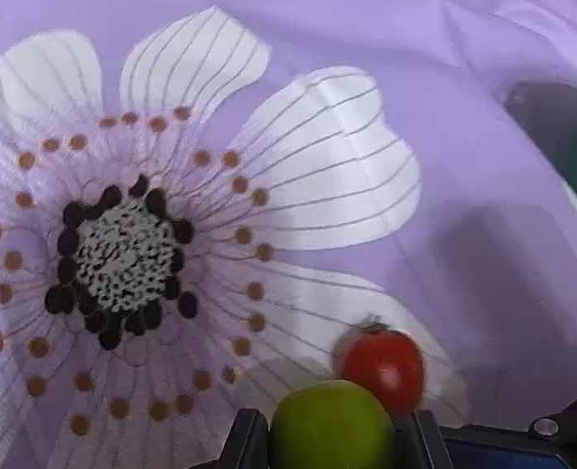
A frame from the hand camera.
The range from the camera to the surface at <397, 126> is 20 cm.
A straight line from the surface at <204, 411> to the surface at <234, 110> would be 10 cm long.
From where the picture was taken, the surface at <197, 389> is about 14 cm away.
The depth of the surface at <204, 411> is 14 cm.
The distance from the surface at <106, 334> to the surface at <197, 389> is 3 cm.
